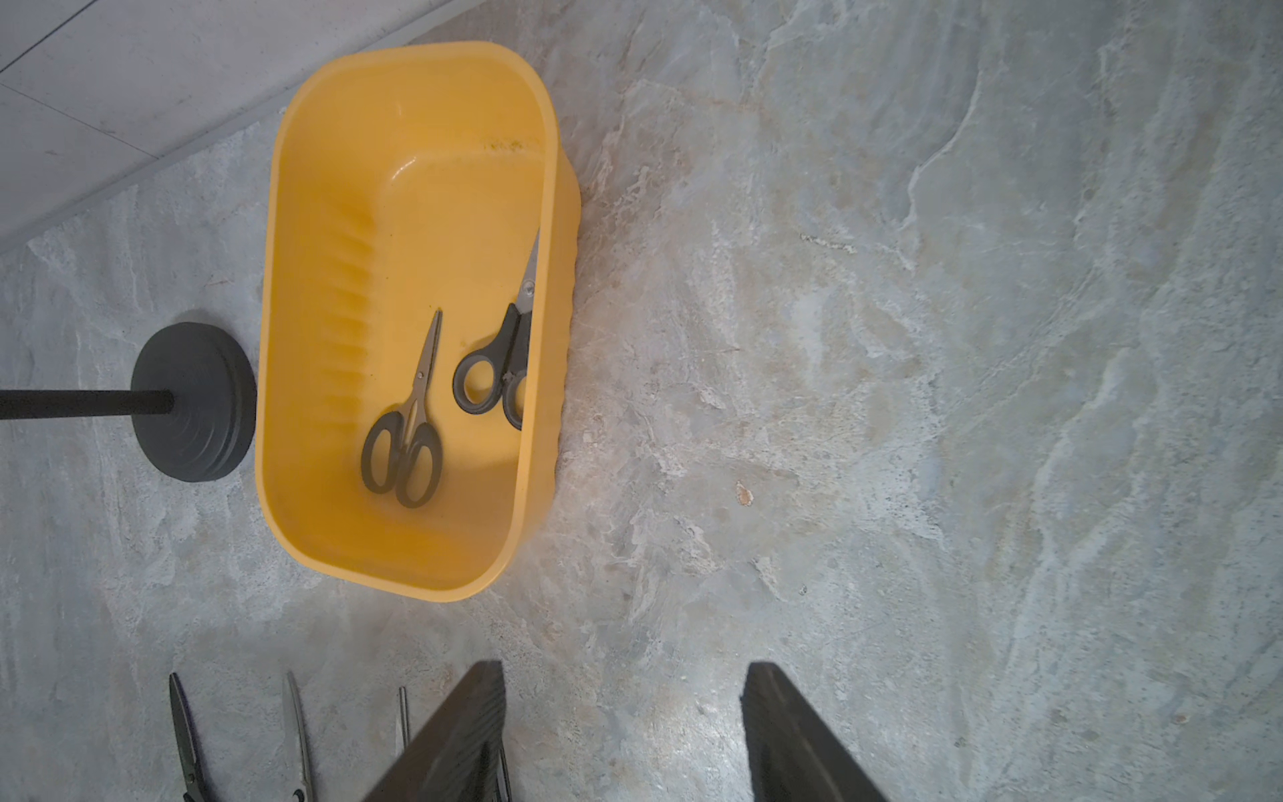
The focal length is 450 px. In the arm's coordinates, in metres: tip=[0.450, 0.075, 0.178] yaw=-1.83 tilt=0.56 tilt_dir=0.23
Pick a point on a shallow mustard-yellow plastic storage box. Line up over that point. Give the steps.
Shallow mustard-yellow plastic storage box: at (421, 168)
Where the gripper would land: (707, 529)
Offset right in the image ≈ -0.184 m
Offset up in the image ≈ 0.210 m
Image right, in the arm's axes = (cos(yaw), sin(yaw)) = (cos(-1.83), sin(-1.83)) = (-0.256, -0.967)
Image up, in the arm's axes = (-sin(yaw), cos(yaw)) = (0.967, -0.256)
Move = offset right × image right + offset up × image up = -0.184 × (-0.256, -0.967) + 0.210 × (0.967, -0.256) = (0.250, 0.124) m
Target = tip + move = (0.450, 0.075) + (0.250, 0.124) = (0.700, 0.199) m
Distance to move = √(0.250² + 0.124²) = 0.279 m
Lined up already (within 0.02 m)? 0.279 ≥ 0.02, so no
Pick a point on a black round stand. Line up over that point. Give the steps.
Black round stand: at (189, 396)
Where the gripper would land: (707, 529)
Offset right in the image ≈ -0.374 m
Offset up in the image ≈ 0.074 m
Image right, in the arm's axes = (cos(yaw), sin(yaw)) = (cos(-1.83), sin(-1.83)) = (-0.256, -0.967)
Image up, in the arm's axes = (-sin(yaw), cos(yaw)) = (0.967, -0.256)
Move = offset right × image right + offset up × image up = -0.374 × (-0.256, -0.967) + 0.074 × (0.967, -0.256) = (0.167, 0.343) m
Target = tip + move = (0.450, 0.075) + (0.167, 0.343) = (0.617, 0.418) m
Distance to move = √(0.167² + 0.343²) = 0.381 m
Lined up already (within 0.02 m)? 0.381 ≥ 0.02, so no
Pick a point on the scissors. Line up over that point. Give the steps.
Scissors: at (411, 438)
Where the gripper would land: (707, 529)
Offset right in the image ≈ -0.192 m
Offset up in the image ≈ 0.045 m
Image right, in the arm's axes = (cos(yaw), sin(yaw)) = (cos(-1.83), sin(-1.83)) = (-0.256, -0.967)
Image up, in the arm's axes = (-sin(yaw), cos(yaw)) = (0.967, -0.256)
Move = offset right × image right + offset up × image up = -0.192 × (-0.256, -0.967) + 0.045 × (0.967, -0.256) = (0.093, 0.174) m
Target = tip + move = (0.450, 0.075) + (0.093, 0.174) = (0.543, 0.249) m
Distance to move = √(0.093² + 0.174²) = 0.197 m
Lined up already (within 0.02 m)? 0.197 ≥ 0.02, so no
